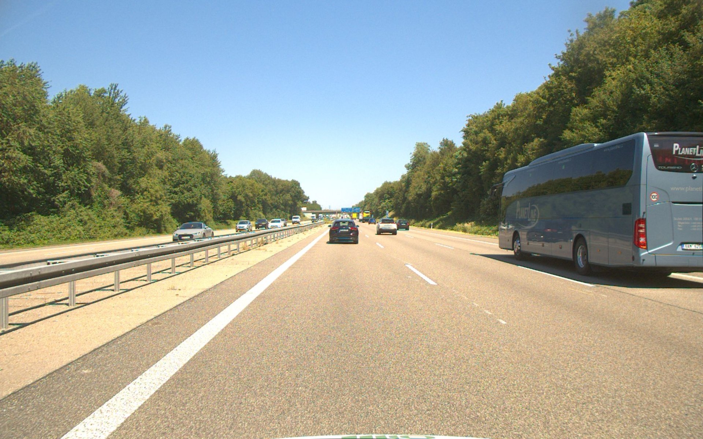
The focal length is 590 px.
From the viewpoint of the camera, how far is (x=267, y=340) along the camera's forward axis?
7207 millimetres

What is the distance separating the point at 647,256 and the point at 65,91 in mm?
71139

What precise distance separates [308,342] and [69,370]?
2.55m

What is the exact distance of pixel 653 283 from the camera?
13964 millimetres

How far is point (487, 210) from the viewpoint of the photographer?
70.8 meters

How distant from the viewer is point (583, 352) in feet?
21.7

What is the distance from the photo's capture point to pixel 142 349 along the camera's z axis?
6630 millimetres

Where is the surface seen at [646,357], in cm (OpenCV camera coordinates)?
(315, 148, 644)

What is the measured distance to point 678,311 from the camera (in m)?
9.72

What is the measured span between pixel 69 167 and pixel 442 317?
63933 millimetres

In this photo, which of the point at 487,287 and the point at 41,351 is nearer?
the point at 41,351

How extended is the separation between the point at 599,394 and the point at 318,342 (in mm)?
3221

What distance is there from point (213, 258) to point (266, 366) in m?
15.7

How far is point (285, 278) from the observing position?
14.3 metres

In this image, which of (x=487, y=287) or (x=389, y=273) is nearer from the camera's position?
(x=487, y=287)

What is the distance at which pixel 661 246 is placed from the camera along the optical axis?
1247 cm

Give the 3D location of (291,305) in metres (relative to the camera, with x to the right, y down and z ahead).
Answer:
(-1.12, 1.45, 10.05)

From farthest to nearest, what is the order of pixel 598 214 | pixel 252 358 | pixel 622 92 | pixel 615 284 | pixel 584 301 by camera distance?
1. pixel 622 92
2. pixel 598 214
3. pixel 615 284
4. pixel 584 301
5. pixel 252 358

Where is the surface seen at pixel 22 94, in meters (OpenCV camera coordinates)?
(-29.16, -10.10, 51.47)

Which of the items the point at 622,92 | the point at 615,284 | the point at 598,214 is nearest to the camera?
the point at 615,284

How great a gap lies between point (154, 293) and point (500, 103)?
2782 inches

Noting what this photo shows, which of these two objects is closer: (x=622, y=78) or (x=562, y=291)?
(x=562, y=291)

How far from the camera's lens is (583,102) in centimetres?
4714
